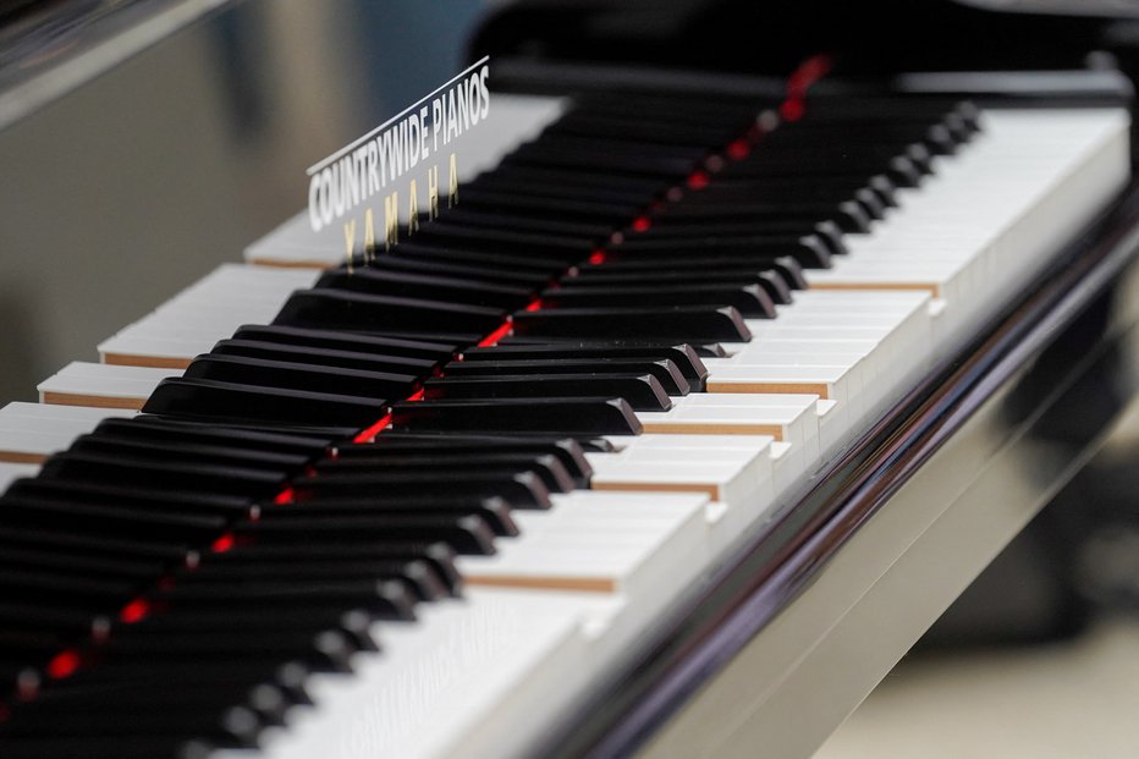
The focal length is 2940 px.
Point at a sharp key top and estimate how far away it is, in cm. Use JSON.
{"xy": [378, 531], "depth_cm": 99.8}
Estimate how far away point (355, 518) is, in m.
1.01
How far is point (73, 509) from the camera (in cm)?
101.2
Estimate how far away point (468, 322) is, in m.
1.20
